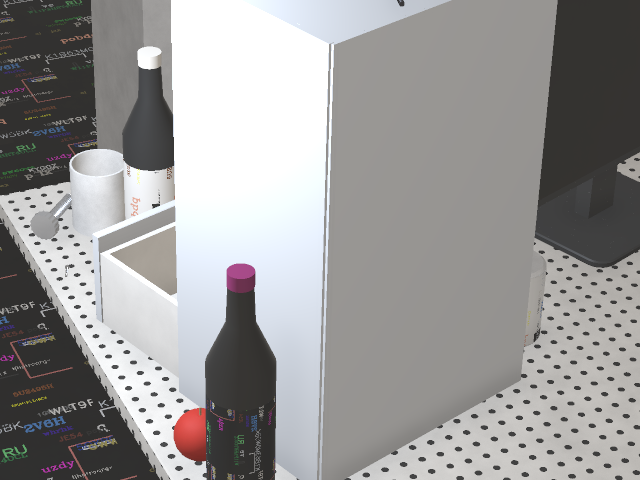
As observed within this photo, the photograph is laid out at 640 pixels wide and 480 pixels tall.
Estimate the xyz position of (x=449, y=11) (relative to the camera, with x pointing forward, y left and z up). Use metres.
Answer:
(1.917, -0.132, 0.233)

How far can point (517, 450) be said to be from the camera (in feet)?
7.167

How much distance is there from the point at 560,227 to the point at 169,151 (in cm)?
56.2

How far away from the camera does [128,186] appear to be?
96.32 inches

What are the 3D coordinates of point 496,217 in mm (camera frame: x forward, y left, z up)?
(2124, -199, 25)

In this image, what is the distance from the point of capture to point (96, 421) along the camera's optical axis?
3.429m

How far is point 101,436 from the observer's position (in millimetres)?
3392

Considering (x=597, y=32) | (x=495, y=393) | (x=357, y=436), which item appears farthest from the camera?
(x=597, y=32)

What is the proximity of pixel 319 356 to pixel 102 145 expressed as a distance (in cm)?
213.5

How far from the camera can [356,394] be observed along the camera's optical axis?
2.081m

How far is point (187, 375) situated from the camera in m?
2.238

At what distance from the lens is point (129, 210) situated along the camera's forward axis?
2.465 metres

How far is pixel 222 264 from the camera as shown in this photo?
6.877 feet

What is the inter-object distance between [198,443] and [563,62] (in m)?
0.693

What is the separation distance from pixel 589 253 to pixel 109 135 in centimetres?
169.7

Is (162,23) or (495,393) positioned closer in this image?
(495,393)
